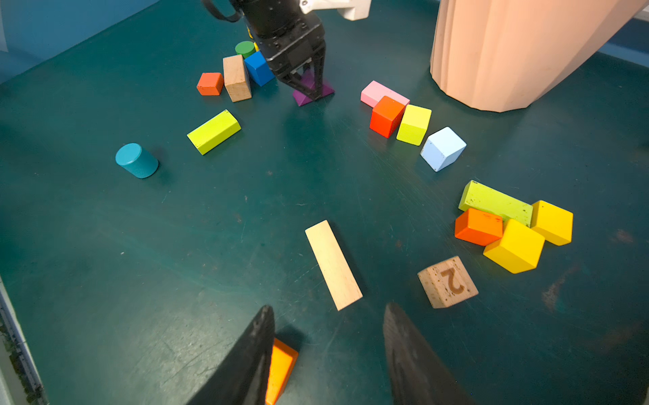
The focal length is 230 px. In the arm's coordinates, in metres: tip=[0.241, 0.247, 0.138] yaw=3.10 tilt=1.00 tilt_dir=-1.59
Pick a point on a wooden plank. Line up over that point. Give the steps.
Wooden plank: at (333, 264)
Spot straight below the gripper: (330, 328)
Gap right in the picture ≈ 0.003 m
Gap up in the picture ≈ 0.049 m
Picture right, in the arm's axes = (cos(yaw), sin(yaw)) = (cos(3.10), sin(3.10)) = (-0.999, 0.042)
Picture up, in the arm's axes = (-sin(yaw), cos(yaw)) = (-0.042, -0.999)
Move = gap right × picture right + gap up × picture up = 0.003 × (-0.999, 0.042) + 0.049 × (-0.042, -0.999) = (-0.005, -0.049) m
Goal = tip + move = (0.241, 0.247) + (-0.005, -0.049) = (0.236, 0.198) m
Distance to move = √((-0.005)² + (-0.049)²) = 0.049 m
Lined up already (within 0.02 m)? 0.049 ≥ 0.02, so no
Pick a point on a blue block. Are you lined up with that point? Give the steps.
Blue block: at (258, 69)
Spot straight below the gripper: (330, 328)
Gap right in the picture ≈ -0.105 m
Gap up in the picture ≈ 0.309 m
Picture right, in the arm's axes = (cos(yaw), sin(yaw)) = (cos(3.10), sin(3.10)) = (-0.999, 0.042)
Picture up, in the arm's axes = (-sin(yaw), cos(yaw)) = (-0.042, -0.999)
Move = gap right × picture right + gap up × picture up = -0.105 × (-0.999, 0.042) + 0.309 × (-0.042, -0.999) = (0.092, -0.313) m
Goal = tip + move = (0.241, 0.247) + (0.092, -0.313) = (0.333, -0.066) m
Distance to move = √(0.092² + (-0.313)²) = 0.326 m
Lined up (within 0.02 m)? 0.326 ≥ 0.02, so no
